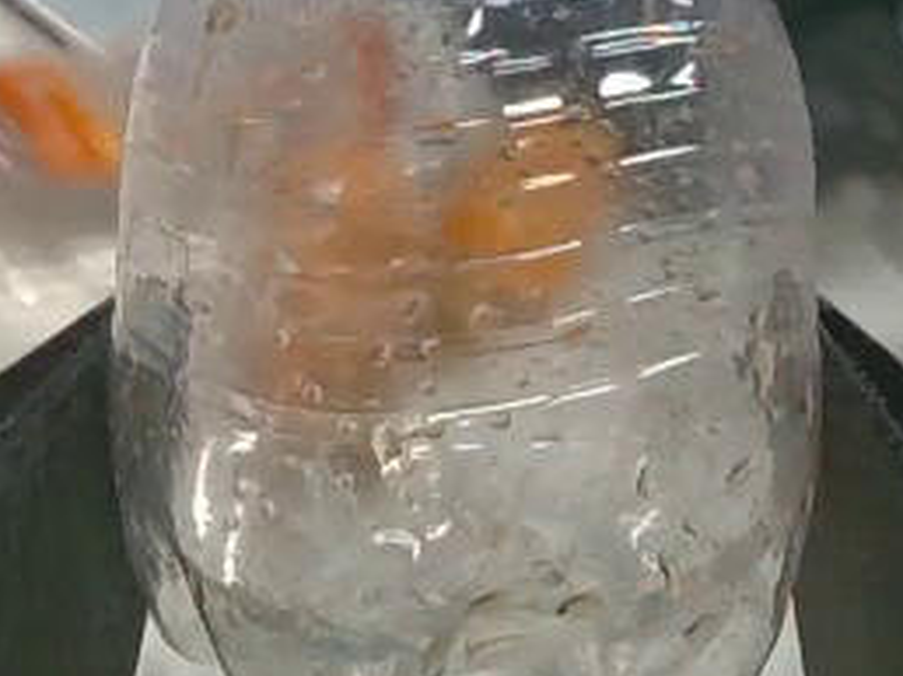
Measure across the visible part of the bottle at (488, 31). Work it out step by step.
Real span ≈ 5.3 cm
Endpoints: (155, 31), (782, 31)
Span in the image = 782 − 155 = 627 px
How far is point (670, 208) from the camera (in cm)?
10.7
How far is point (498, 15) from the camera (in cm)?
10.4
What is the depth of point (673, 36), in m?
0.108
